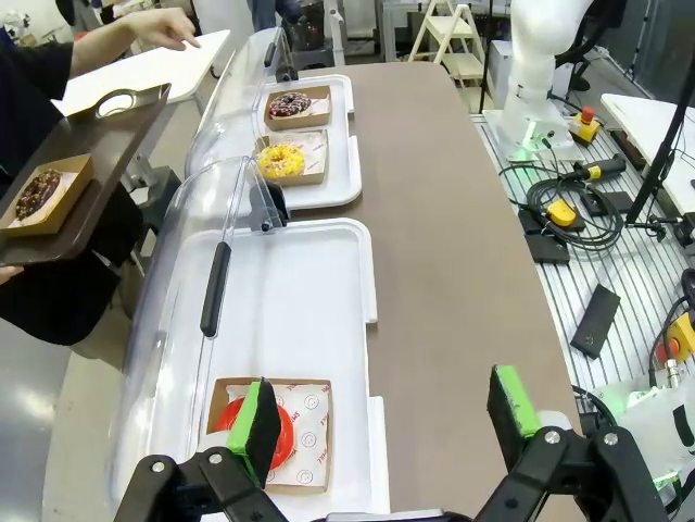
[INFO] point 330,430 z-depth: 17 inches
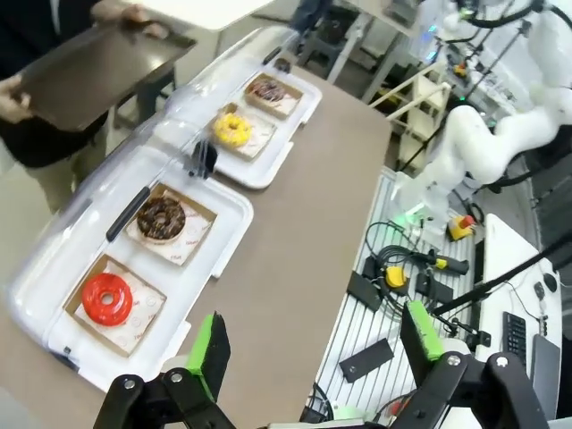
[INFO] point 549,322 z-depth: 37 inches
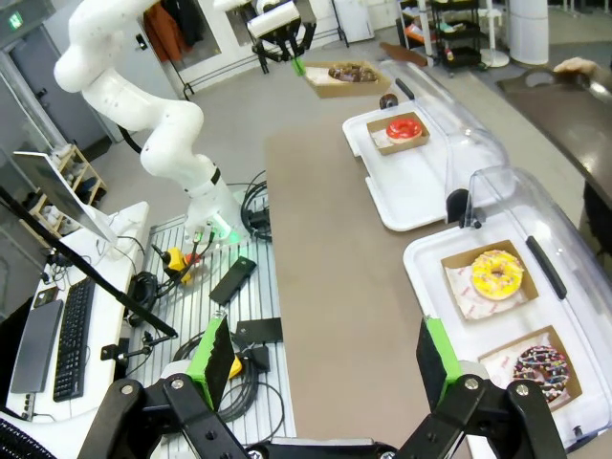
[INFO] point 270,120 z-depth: 115 inches
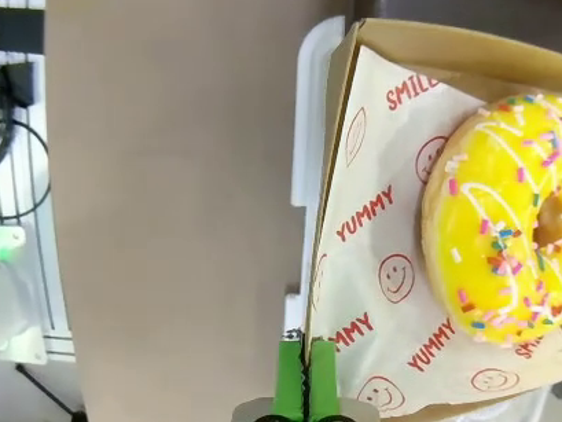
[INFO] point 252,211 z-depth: 20 inches
